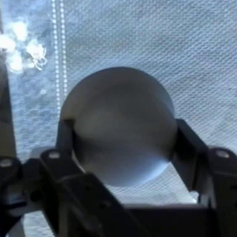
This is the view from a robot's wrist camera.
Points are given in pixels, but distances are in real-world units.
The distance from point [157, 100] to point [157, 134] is 1.7 centimetres.
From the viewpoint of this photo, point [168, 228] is 9.2 centimetres away.
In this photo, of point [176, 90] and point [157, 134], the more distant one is point [176, 90].
